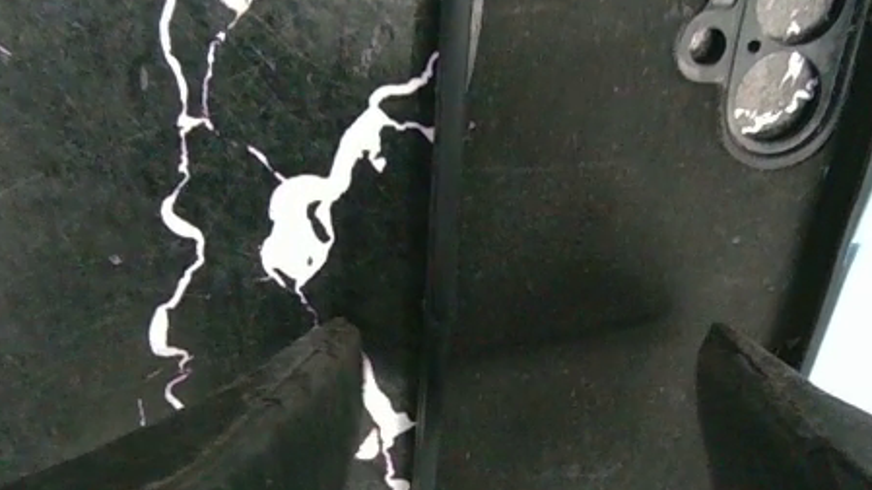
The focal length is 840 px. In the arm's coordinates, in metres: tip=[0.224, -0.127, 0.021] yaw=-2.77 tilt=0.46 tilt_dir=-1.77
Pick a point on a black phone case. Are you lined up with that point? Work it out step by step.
Black phone case: pixel (641, 222)
Spot straight below the gripper: (517, 322)
Error right in the picture ~ 0.023 m
Error up in the picture ~ 0.018 m
Picture right, in the arm's axes = (cos(yaw), sin(yaw)) = (cos(-2.77), sin(-2.77)) = (-0.932, -0.363)
Picture up, in the arm's axes = (-sin(yaw), cos(yaw)) = (0.363, -0.932)
Move = error right * picture right + error up * picture up = 0.023 * (-0.932, -0.363) + 0.018 * (0.363, -0.932) = (-0.015, -0.025) m
Target = tip + move = (0.224, -0.127) + (-0.015, -0.025) = (0.209, -0.152) m
Distance to move = sqrt((-0.015)**2 + (-0.025)**2) = 0.029 m
Lined up (within 0.02 m)? 0.029 >= 0.02, so no
